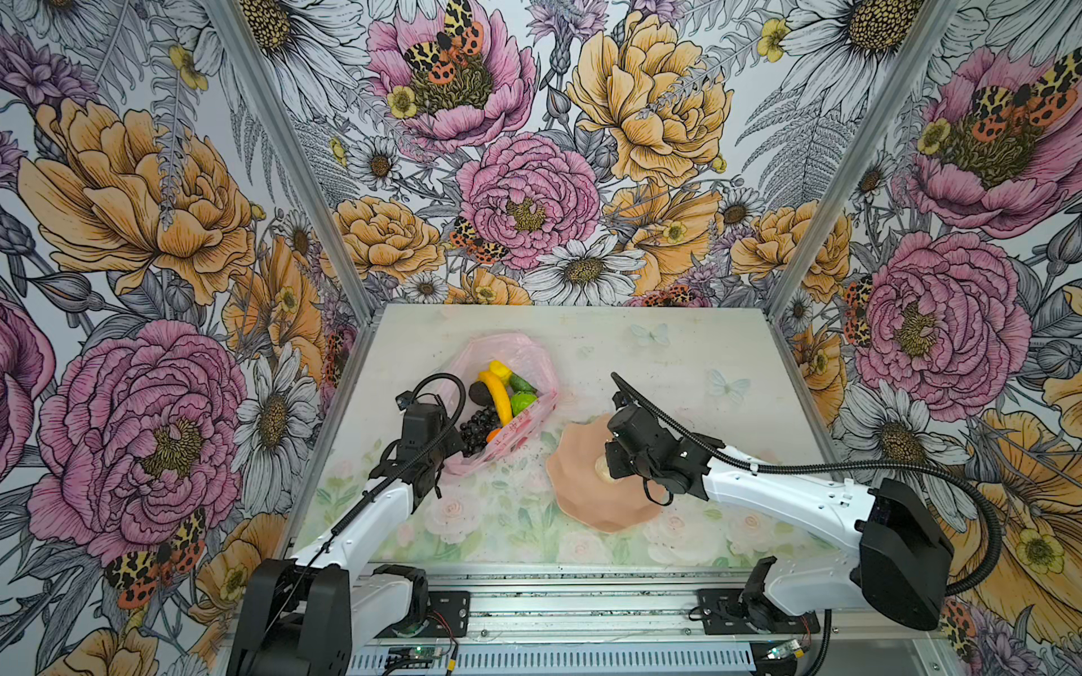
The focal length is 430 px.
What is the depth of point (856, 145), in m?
0.901
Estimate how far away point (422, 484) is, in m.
0.636
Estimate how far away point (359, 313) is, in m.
1.240
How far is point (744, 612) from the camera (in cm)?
74.0
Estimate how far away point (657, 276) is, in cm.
118.0
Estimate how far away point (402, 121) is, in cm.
88.1
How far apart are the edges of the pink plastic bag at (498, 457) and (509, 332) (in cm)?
29.4
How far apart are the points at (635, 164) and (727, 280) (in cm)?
45.1
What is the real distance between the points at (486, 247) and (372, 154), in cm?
32.7
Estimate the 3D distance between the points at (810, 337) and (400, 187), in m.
1.087
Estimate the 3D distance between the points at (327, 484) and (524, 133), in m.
0.856
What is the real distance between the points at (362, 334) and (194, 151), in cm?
63.3
